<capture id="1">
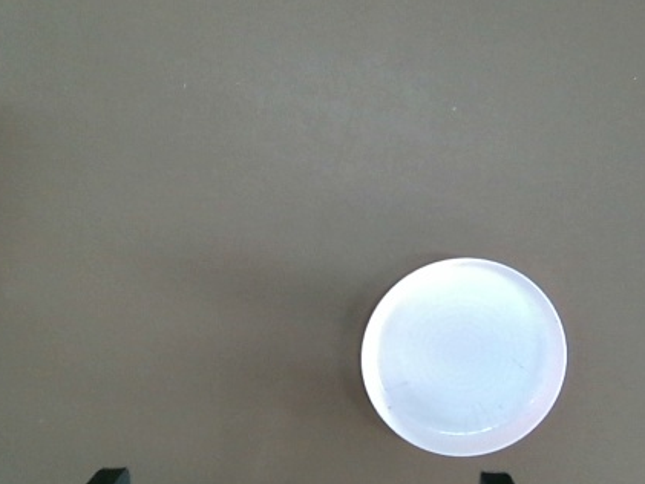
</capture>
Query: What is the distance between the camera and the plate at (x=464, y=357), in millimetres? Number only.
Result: 542
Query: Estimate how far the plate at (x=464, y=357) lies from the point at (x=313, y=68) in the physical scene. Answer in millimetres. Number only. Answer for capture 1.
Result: 297
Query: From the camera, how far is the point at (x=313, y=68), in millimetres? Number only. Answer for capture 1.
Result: 533
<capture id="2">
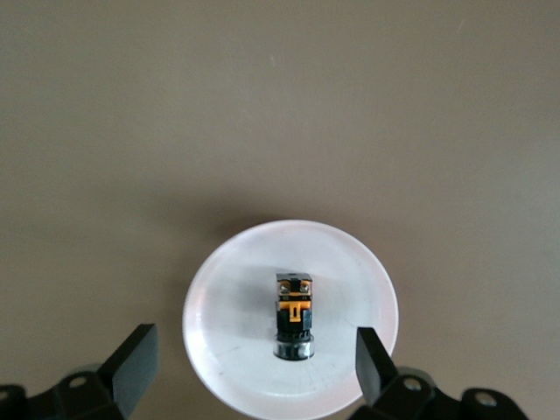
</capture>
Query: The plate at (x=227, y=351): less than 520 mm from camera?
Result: Yes.
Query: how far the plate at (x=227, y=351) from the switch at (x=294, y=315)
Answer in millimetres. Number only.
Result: 83
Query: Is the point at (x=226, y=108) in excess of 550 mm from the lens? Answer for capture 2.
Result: No.
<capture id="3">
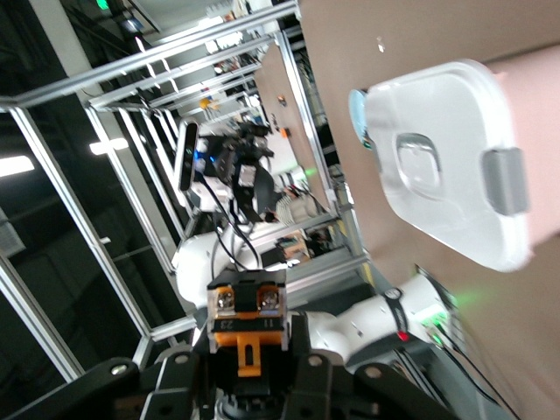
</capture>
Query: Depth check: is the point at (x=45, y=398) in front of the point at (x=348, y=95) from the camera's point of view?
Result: Yes.
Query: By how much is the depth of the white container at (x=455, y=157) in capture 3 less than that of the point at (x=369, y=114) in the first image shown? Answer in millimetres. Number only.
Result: 155
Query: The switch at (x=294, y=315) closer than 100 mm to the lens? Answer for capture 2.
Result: No.
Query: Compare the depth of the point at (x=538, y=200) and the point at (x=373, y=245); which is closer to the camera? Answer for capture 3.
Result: point at (x=538, y=200)
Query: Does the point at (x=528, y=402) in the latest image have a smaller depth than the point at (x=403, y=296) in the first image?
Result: No.
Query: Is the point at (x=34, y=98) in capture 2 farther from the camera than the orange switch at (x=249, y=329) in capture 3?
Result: Yes.
